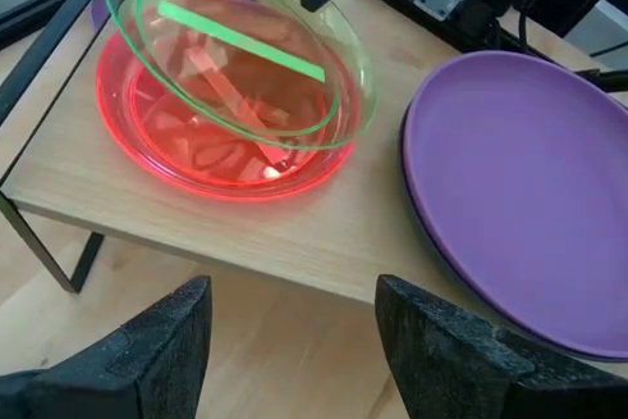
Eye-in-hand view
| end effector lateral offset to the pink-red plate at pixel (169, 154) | left 6.2 cm |
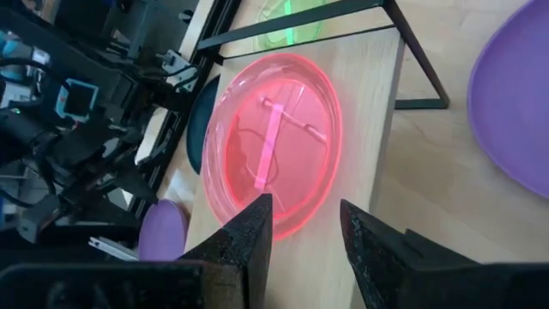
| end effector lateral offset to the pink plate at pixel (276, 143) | left 1.0 cm |
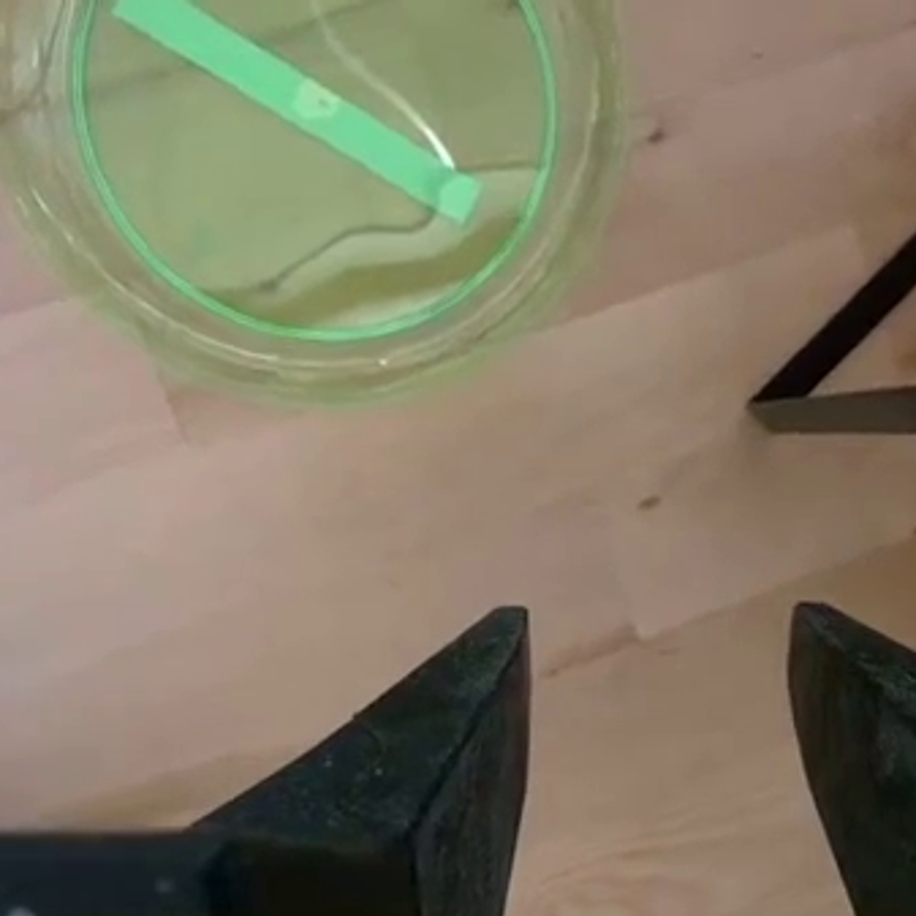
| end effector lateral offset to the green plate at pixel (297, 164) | left 8.7 cm |
